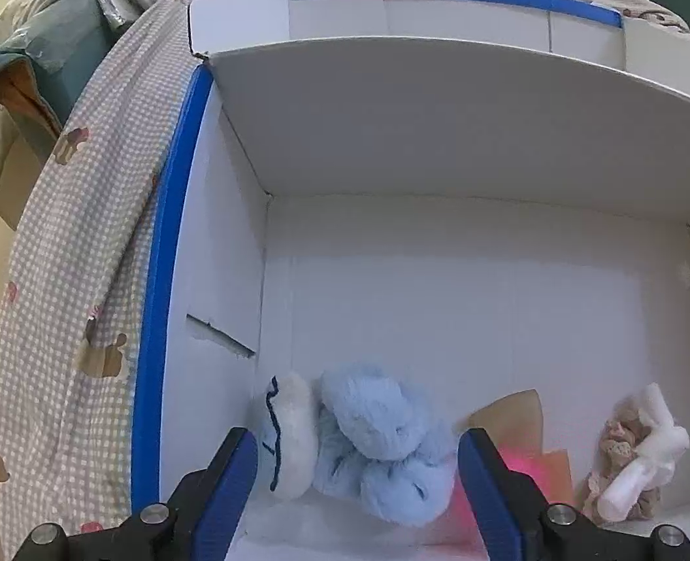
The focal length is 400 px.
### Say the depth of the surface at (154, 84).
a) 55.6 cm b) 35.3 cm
b

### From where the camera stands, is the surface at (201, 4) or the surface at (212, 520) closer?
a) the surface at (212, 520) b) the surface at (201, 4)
a

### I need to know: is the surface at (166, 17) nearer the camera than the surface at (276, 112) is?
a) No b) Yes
a

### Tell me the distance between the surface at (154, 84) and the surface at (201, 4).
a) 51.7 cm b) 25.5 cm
b

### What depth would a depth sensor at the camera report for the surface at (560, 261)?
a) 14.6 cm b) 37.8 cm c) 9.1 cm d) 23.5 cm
d

